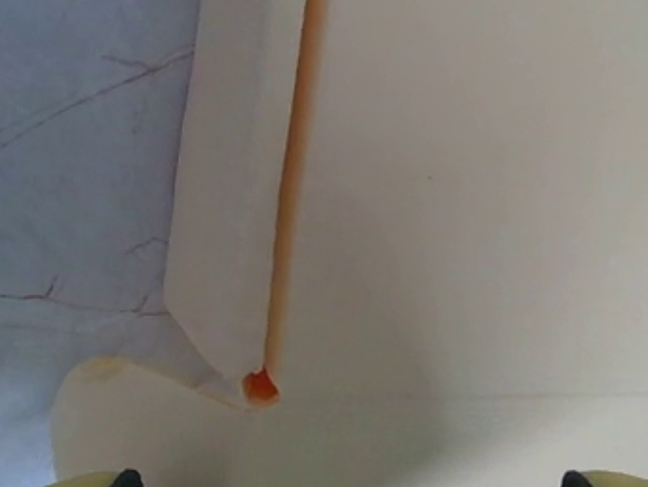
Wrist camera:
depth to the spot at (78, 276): 121 millimeters
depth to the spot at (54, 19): 113 millimeters
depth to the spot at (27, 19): 112 millimeters
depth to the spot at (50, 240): 118 millimeters
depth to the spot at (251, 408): 90 millimeters
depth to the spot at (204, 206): 105 millimeters
